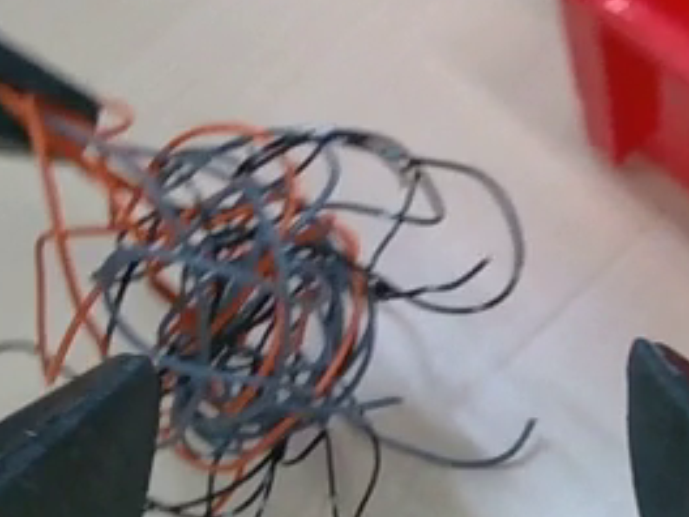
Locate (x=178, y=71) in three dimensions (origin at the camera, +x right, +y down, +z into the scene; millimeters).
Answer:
(-63, -71, 399)

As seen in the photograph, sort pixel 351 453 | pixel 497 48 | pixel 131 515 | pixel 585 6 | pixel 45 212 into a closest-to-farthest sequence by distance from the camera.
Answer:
pixel 131 515
pixel 585 6
pixel 351 453
pixel 497 48
pixel 45 212

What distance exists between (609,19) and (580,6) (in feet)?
0.039

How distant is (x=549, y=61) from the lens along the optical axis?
1.133 feet

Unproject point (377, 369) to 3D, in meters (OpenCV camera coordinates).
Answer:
(0.010, 0.033, 0.309)

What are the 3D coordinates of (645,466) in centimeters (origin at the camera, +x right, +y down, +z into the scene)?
(4.0, 2.8, 13.5)

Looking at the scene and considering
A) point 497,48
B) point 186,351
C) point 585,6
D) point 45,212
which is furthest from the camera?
point 45,212

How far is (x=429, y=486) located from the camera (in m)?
0.287

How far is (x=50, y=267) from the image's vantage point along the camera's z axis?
14.61 inches

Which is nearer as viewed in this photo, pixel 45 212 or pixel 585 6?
pixel 585 6

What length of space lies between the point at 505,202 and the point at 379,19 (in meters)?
0.098

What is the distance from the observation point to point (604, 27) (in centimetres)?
26.0

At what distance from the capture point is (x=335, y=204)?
343 mm

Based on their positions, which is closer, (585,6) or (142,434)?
(142,434)

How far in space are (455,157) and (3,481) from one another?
25.5 cm

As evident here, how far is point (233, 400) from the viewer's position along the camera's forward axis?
23.9cm

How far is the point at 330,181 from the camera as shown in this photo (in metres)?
0.347

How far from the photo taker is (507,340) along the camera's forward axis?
301 mm

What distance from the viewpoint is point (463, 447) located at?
11.37 inches

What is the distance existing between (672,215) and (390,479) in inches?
4.48

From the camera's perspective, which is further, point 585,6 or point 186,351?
point 585,6

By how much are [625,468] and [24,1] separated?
12.72 inches

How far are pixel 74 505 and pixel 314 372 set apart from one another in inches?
4.91
